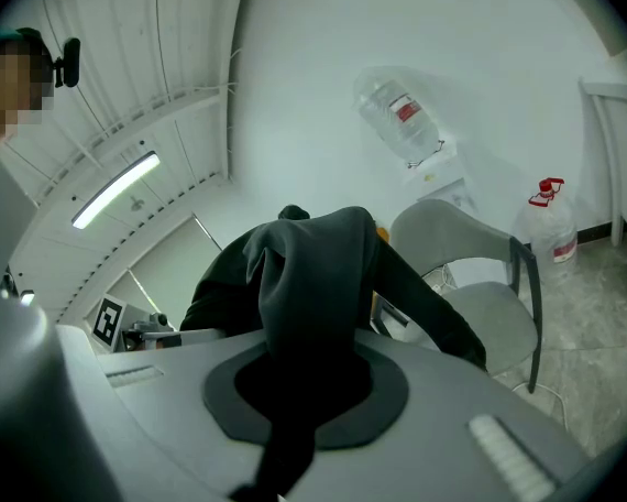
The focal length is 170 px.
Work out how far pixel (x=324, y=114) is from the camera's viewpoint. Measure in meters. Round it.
1.1 m

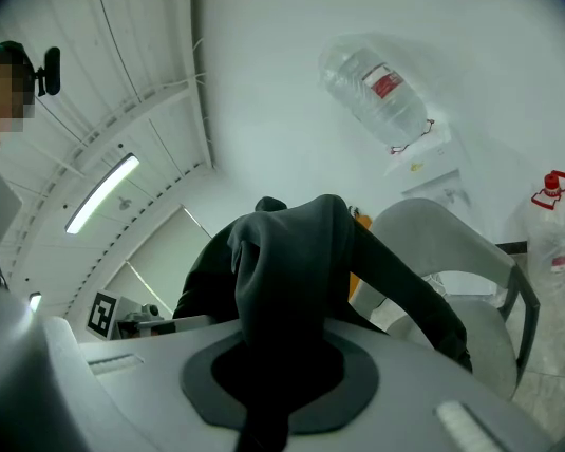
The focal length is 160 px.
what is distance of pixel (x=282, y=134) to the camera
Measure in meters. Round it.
1.3 m

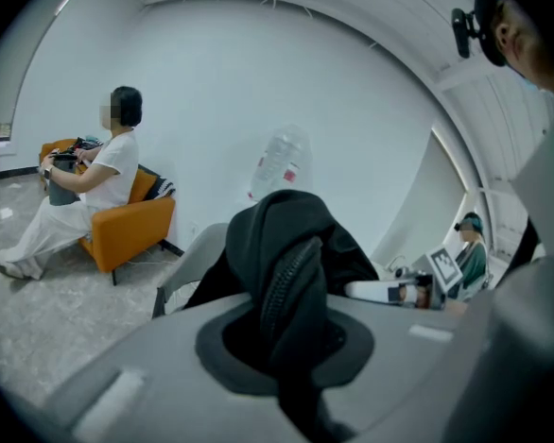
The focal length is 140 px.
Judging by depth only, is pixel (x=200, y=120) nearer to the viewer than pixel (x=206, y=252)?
no

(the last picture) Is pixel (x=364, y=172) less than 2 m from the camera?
yes

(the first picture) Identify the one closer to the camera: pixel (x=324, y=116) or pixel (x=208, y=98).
pixel (x=324, y=116)

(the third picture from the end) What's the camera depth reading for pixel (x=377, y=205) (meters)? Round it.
1.3 m

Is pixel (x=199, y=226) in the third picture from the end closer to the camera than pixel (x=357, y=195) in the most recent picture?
no

